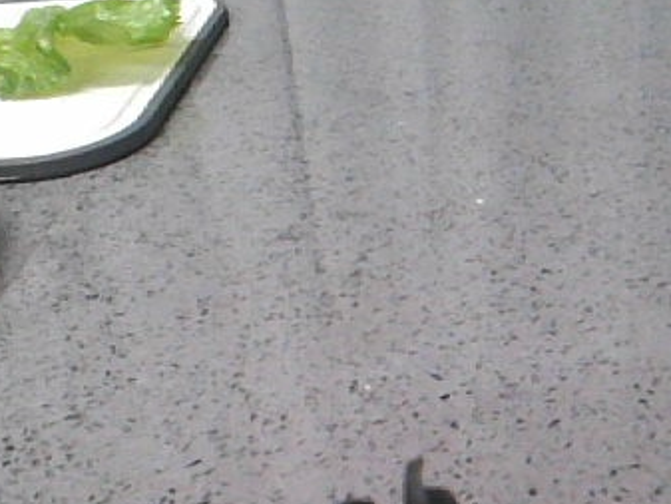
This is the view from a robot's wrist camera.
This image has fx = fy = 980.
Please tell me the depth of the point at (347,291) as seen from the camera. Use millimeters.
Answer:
about 288 millimeters
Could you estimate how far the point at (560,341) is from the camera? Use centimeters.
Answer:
about 25.4 centimeters
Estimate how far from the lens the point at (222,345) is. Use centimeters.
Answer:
about 26.9 centimeters
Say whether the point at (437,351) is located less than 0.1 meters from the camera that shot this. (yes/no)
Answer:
no
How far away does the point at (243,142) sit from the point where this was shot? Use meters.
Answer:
about 0.398 meters
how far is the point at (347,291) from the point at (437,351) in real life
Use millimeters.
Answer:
about 42 millimeters
